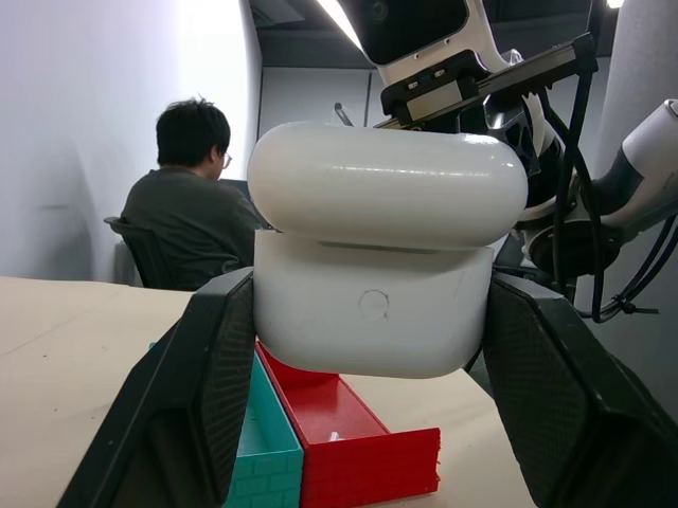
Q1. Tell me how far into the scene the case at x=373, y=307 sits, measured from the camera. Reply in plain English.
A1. Seen from the camera, the case at x=373, y=307 lies at a depth of 8.6 centimetres.

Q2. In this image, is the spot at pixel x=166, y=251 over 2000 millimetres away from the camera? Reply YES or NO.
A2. NO

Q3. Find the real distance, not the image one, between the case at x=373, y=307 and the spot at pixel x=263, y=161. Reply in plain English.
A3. The case at x=373, y=307 and the spot at pixel x=263, y=161 are 3.7 centimetres apart.

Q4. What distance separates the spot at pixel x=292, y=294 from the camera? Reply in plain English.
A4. Seen from the camera, the spot at pixel x=292, y=294 lies at a depth of 8.7 centimetres.

